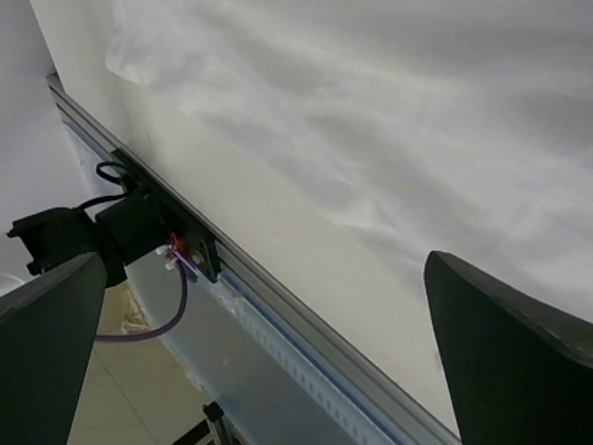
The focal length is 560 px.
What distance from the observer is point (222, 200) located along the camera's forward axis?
17.88 inches

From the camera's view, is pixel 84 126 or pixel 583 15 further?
pixel 84 126

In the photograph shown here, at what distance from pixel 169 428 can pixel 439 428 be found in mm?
2585

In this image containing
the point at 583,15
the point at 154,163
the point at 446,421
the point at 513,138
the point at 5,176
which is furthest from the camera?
the point at 5,176

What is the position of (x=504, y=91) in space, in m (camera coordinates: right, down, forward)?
(0.070, -0.044, 0.191)

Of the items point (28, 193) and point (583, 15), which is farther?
point (28, 193)

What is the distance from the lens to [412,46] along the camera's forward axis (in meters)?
0.211

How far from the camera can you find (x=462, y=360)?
5.01 inches

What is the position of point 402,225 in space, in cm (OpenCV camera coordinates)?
(5.0, 0.1, 27.1)

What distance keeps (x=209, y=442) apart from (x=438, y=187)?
2.675 metres

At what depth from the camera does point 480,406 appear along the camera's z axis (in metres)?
0.117

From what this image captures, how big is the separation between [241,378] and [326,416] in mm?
212

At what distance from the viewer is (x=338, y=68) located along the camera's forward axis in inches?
9.79

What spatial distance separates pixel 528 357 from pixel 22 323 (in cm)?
8.9

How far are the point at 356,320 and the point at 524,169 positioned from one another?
198 mm

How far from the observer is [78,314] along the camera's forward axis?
12.9cm

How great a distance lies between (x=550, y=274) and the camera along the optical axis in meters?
0.217

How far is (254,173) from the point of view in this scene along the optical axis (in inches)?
14.93

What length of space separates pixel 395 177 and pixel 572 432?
0.182 meters

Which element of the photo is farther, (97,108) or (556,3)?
(97,108)

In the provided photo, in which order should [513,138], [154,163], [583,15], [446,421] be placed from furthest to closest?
[154,163] → [446,421] → [513,138] → [583,15]

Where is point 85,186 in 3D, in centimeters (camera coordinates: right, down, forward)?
(-34.1, -5.8, 88.8)

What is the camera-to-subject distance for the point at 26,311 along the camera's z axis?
0.102 m
